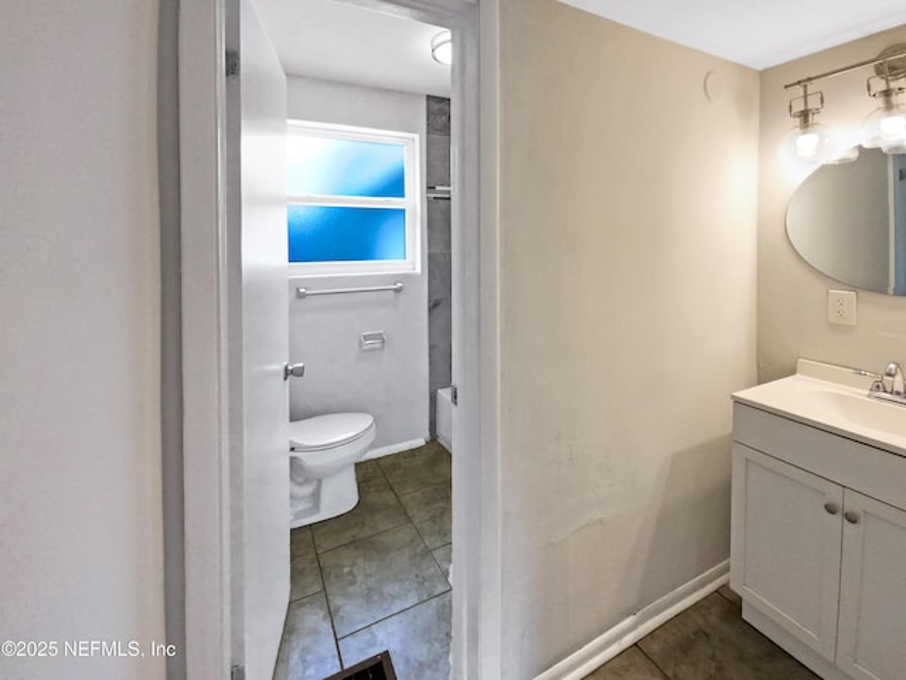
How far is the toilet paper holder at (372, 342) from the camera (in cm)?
273.2
